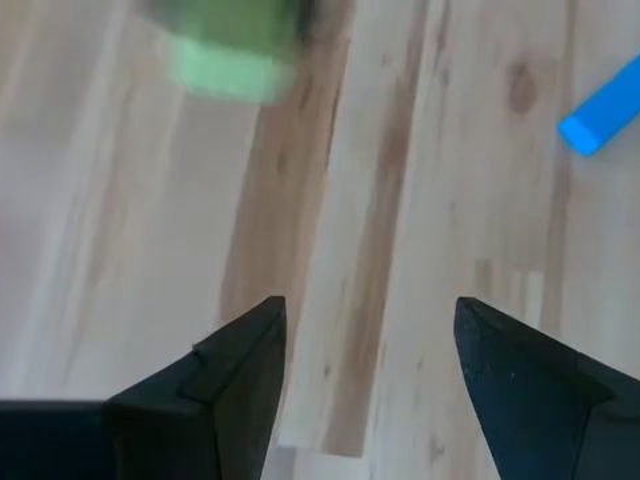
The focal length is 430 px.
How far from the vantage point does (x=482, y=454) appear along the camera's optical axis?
0.223m

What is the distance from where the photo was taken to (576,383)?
0.207 feet

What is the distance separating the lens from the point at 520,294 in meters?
0.237

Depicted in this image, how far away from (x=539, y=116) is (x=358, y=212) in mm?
127

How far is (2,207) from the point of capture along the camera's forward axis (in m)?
0.237

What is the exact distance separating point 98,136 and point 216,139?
0.065 metres

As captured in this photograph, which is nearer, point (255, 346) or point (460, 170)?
point (255, 346)

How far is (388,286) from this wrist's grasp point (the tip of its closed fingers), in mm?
130

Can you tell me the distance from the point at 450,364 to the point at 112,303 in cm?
18.3

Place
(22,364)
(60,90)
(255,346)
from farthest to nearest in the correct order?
(60,90) → (22,364) → (255,346)

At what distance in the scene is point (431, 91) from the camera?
25.6 cm

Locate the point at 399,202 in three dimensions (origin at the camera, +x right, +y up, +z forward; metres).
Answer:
(0.045, 0.022, 0.244)

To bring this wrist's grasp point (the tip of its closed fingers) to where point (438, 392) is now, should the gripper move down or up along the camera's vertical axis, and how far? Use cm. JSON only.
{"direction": "down", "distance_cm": 6.2}

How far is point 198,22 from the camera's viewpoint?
259mm

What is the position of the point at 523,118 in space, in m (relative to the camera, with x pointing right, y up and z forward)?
(0.123, 0.074, 0.255)

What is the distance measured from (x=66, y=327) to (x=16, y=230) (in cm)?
5.9

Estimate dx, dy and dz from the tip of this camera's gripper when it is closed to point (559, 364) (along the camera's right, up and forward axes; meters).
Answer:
(0.024, -0.001, -0.040)

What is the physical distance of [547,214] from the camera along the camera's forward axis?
24.6 cm

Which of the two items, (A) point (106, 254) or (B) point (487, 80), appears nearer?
(A) point (106, 254)

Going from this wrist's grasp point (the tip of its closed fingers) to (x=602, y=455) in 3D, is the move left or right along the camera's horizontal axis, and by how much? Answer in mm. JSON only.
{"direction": "right", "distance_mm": 23}

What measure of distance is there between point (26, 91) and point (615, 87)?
339mm

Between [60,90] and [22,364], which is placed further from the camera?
[60,90]

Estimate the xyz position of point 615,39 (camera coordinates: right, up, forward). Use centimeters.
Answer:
(18.9, 12.8, 26.5)

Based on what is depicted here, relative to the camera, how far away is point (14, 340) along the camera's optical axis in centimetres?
22.6

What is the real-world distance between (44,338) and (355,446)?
170mm

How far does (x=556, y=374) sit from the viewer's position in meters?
0.066

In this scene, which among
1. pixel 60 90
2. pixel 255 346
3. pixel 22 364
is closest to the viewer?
pixel 255 346
